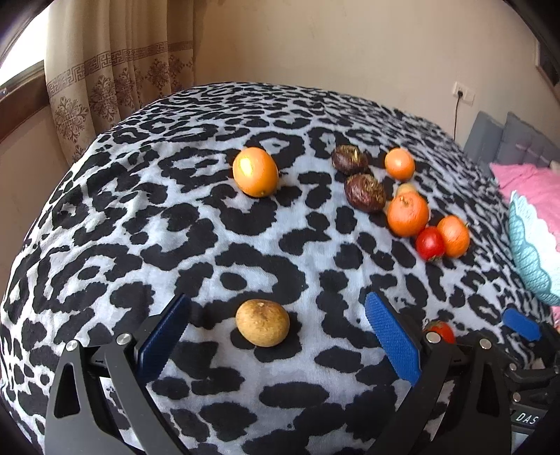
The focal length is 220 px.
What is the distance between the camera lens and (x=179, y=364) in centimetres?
9.2

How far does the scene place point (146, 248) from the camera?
0.449 ft

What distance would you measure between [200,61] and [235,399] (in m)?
1.329

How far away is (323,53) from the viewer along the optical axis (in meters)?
0.774

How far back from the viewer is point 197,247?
0.470 ft

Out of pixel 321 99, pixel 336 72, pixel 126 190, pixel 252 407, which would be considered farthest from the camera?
pixel 336 72

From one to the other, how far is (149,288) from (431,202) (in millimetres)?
288

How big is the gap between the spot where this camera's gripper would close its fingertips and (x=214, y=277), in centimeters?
4.1

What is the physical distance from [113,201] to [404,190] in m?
0.279

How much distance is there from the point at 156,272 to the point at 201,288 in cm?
3.5

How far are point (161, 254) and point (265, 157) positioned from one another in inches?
4.29

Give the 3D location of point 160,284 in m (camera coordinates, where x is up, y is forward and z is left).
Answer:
(-0.034, 0.122, 0.076)

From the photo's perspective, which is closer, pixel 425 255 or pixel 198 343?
pixel 198 343

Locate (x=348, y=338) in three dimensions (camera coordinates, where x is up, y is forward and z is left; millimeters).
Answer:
(-64, 112, -42)

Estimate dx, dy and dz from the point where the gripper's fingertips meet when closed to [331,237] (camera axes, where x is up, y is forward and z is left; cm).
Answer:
(3.0, 3.0, -4.1)

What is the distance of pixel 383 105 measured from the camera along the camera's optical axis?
0.421m

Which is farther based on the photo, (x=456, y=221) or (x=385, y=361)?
(x=456, y=221)

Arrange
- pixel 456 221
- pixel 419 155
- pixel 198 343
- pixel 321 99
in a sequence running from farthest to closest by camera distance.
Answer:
1. pixel 321 99
2. pixel 419 155
3. pixel 456 221
4. pixel 198 343

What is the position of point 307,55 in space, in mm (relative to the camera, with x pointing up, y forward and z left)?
(865, 797, -150)

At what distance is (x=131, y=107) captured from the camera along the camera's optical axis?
0.495 meters

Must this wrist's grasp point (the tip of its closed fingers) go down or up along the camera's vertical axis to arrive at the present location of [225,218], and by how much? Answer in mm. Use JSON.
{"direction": "up", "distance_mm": 44}

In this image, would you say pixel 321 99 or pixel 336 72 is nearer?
pixel 321 99

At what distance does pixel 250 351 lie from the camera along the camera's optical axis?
10.3 centimetres

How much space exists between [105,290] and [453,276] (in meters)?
0.281

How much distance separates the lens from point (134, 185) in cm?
17.4

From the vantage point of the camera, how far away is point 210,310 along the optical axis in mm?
118

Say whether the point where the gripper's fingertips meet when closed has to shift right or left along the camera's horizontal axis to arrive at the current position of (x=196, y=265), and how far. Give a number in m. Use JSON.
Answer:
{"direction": "left", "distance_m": 0.053}
